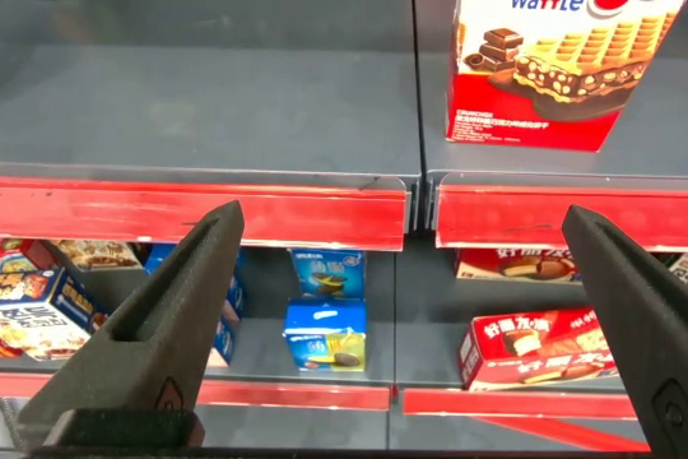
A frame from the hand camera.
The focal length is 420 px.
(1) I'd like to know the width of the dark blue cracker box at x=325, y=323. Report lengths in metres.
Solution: Around 0.095 m, I'd say.
